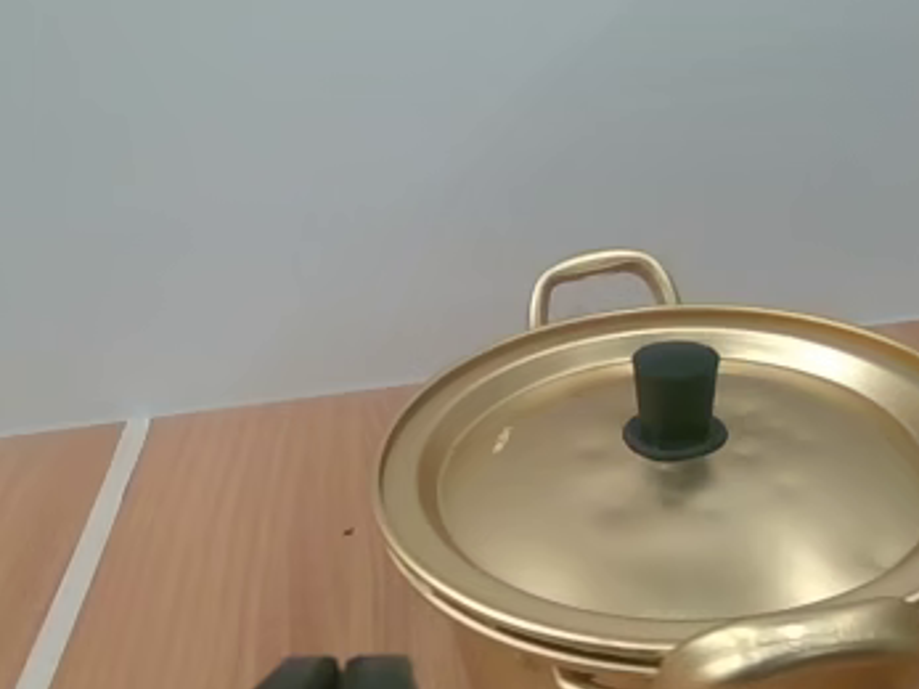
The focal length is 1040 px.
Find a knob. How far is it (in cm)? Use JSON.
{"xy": [676, 427], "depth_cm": 27.3}
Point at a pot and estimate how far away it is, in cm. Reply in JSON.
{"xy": [700, 528], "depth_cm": 25.2}
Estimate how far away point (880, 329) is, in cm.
48.9
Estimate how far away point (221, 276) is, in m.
0.462
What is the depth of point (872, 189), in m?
0.457
